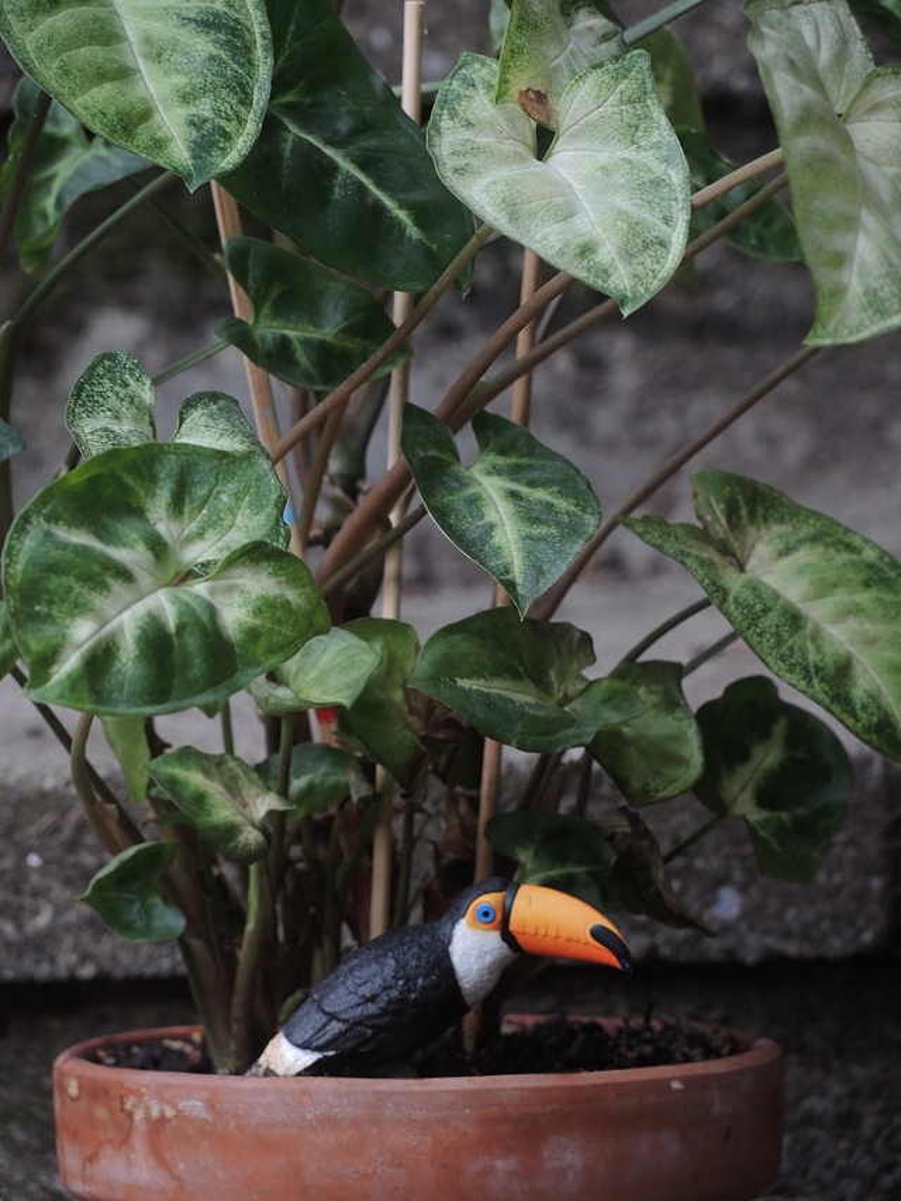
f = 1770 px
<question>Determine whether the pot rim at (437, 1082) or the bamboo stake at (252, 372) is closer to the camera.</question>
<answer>pot rim</answer>
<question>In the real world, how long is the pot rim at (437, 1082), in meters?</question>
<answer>0.218</answer>
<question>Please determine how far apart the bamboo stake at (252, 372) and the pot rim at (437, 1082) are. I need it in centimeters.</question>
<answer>25.4</answer>
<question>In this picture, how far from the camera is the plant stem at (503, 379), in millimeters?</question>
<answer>565</answer>
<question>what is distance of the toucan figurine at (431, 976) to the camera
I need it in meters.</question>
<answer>0.547</answer>
